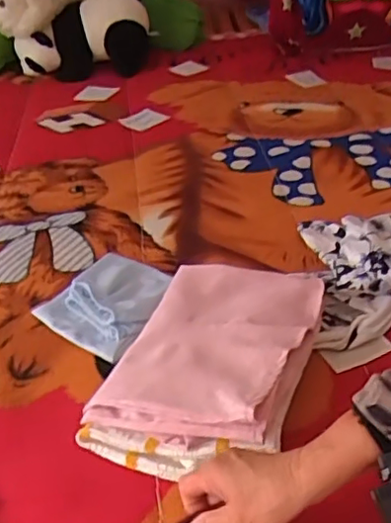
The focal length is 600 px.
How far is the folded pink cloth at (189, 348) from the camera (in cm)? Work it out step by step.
Opposite edges: (85, 405), (281, 429)
Real span ~ 21.0 cm
Span in the image = sqrt((281 - 85)**2 + (429 - 405)**2) = 197 px
Distance = focal length * real span / span in the image = 600 * 21.0 / 197 = 64.0 cm
